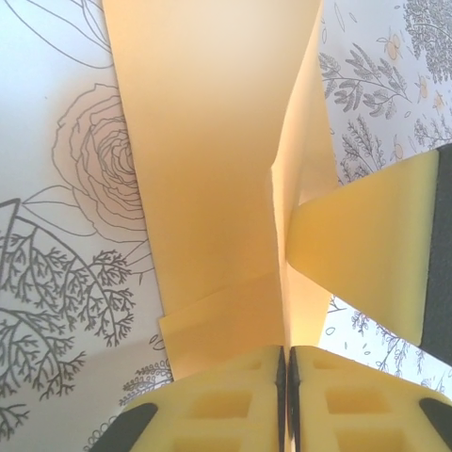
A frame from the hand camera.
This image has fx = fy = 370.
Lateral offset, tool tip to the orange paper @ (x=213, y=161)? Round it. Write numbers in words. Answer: Left by two centimetres
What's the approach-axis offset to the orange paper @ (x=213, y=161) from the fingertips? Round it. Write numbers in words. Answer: Four centimetres
